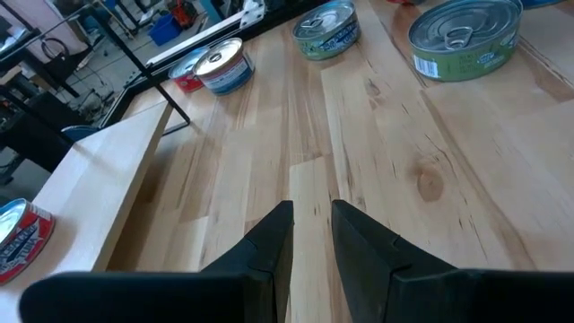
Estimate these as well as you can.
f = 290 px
[request] Moving the green-labelled can at (463, 34) away from the photo's centre by pulling: which side is the puller on, left or right?
[reply] Right
[request] Once the image is turned upside down by a half-turn rotation, is the green-labelled can at (463, 34) on the right or left of the silver-lidded can at (327, 30)?
[reply] Left
[request] Pulling the red-labelled tin at (27, 222) toward the side edge of the photo it's farthest from: right or left?
[reply] Right
[request] Suppose a lens blur is added that grows stronger with distance from the camera. Which of the green-labelled can at (463, 34) or the silver-lidded can at (327, 30) would be less blurred?
[reply] The green-labelled can
